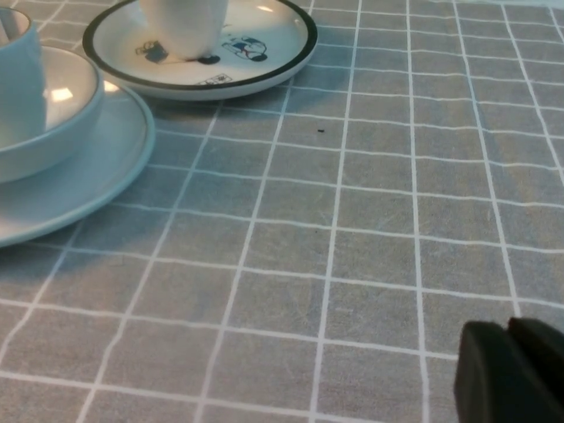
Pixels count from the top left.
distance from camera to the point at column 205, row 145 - 0.376 meters
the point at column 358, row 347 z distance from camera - 0.256 meters
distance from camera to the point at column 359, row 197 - 0.337 meters
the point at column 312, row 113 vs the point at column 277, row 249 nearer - the point at column 277, row 249
